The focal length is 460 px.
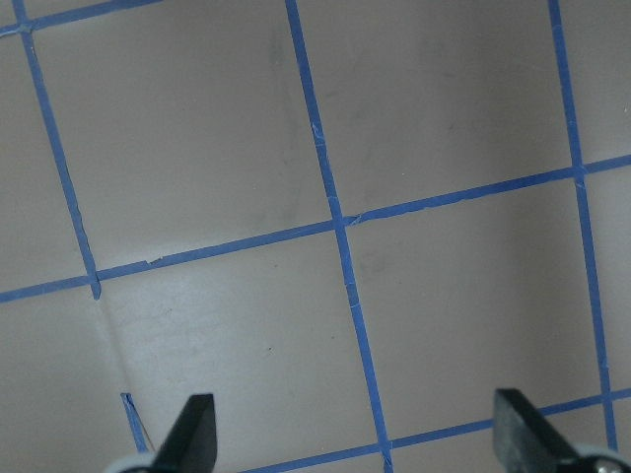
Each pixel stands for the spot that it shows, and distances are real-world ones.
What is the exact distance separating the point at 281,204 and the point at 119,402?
10.31 inches

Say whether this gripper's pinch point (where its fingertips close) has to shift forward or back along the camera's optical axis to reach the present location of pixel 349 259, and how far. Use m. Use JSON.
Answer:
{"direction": "forward", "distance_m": 0.290}

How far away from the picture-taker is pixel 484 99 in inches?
16.96

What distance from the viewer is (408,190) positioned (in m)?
0.442

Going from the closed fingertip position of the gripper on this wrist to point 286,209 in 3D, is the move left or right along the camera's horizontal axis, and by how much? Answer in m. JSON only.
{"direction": "left", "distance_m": 0.042}

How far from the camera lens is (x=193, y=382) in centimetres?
46.5

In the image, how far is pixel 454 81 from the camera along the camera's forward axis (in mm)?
428

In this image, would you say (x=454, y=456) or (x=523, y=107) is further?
(x=454, y=456)

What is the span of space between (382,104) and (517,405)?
0.345 meters

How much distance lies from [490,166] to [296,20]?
22.7 cm

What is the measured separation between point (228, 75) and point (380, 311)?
26.9cm

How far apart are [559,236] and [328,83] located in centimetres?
27.0

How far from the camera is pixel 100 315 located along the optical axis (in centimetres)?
45.3

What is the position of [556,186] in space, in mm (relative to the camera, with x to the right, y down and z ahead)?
(232, -48, 444)

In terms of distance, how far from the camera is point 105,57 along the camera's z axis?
1.374ft

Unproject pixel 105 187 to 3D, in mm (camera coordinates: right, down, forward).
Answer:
(-201, -47, 436)

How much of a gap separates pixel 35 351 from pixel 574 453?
493mm

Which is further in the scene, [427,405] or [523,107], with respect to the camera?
[427,405]

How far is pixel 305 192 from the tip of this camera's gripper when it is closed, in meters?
0.298

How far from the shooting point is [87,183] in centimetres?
43.5

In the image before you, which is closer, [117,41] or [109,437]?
[117,41]

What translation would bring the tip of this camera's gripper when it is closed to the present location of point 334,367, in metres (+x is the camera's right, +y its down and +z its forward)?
(0.006, 0.075, 0.306)

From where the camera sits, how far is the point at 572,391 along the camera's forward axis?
47.5cm

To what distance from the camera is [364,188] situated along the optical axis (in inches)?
17.35

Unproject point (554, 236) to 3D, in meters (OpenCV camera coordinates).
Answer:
(0.233, -0.001, 0.451)
